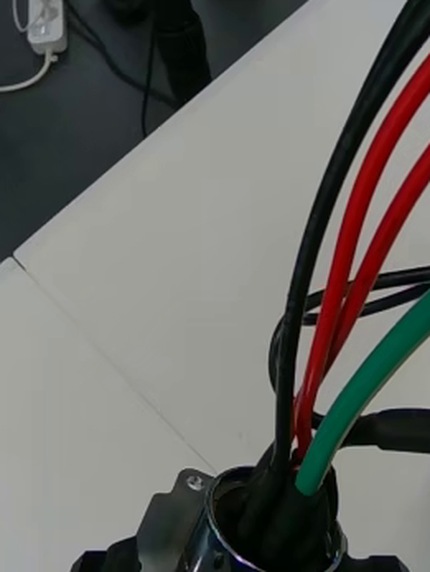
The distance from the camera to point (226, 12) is 1.282 m.
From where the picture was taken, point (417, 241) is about 0.384 m away.
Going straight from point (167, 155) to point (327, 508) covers 0.354 m.
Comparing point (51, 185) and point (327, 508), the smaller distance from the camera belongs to point (327, 508).
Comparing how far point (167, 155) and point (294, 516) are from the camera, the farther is point (167, 155).
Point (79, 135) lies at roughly 1.254 m from the camera.
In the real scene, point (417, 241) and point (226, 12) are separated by 1.042 m, point to point.
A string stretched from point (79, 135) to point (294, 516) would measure 1.233 m.
